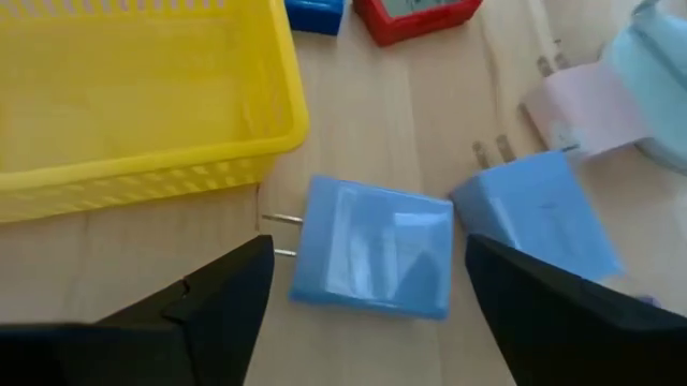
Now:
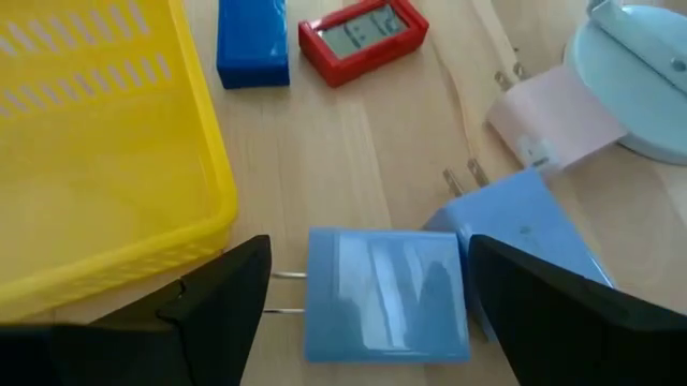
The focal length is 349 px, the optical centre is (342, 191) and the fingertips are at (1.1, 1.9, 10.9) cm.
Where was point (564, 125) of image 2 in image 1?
[597, 117]
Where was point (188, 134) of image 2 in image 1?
[230, 68]
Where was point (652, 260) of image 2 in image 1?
[652, 256]
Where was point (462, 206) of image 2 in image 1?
[489, 178]
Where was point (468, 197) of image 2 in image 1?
[495, 170]
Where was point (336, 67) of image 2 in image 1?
[389, 24]
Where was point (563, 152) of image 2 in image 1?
[592, 142]
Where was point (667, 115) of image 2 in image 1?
out of view
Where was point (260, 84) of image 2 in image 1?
[309, 28]
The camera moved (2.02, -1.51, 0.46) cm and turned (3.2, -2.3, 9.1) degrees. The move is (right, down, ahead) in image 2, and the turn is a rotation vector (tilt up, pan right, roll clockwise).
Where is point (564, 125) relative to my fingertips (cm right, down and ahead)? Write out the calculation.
In image 1: (597, 117)
Lens distortion: small
Corrected for the turn = (597, 117) rotated by (-3.2, 2.3, -9.1) degrees = (602, 94)
Parallax in x = 602 − 564 = 38 px
Pixels from centre = 602 − 342 = 260 px
Depth = (focal length × move right − pixels from centre × move ahead) / parallax = (349 × 2.02 − 260 × 0.46) / 38 = (704.98 − 119.6) / 38 = 585.38 / 38 = 15.4 cm
Right of the camera = (x − centre x) × depth / focal length = (564 − 342) × 15.4 / 349 = 9.8 cm
Down from the camera = (y − centre y) × depth / focal length = (125 − 191) × 15.4 / 349 = -2.9 cm
From the fingertips = (right, down, depth) − fingertips = (9.8, -2.9, 15.4) − (1.1, 1.9, 10.9) = (8.7, -4.8, 4.5) cm
If I closed now, would that point be between the fingertips? no
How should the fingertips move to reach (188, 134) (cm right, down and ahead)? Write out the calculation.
In image 1: (230, 68)
Lens distortion: small
Corrected for the turn = (230, 68) rotated by (-3.2, 2.3, -9.1) degrees = (231, 108)
Parallax in x = 231 − 188 = 43 px
Pixels from centre = 231 − 342 = -111 px
Depth = (focal length × move right − pixels from centre × move ahead) / parallax = (349 × 2.02 − (-111) × 0.46) / 43 = (704.98 − (-51.06)) / 43 = 756.04 / 43 = 17.6 cm
Right of the camera = (x − centre x) × depth / focal length = (188 − 342) × 17.6 / 349 = -7.8 cm
Down from the camera = (y − centre y) × depth / focal length = (134 − 191) × 17.6 / 349 = -2.9 cm
From the fingertips = (right, down, depth) − fingertips = (-7.8, -2.9, 17.6) − (1.1, 1.9, 10.9) = (-8.9, -4.8, 6.7) cm
If I closed now, would that point be between the fingertips? no
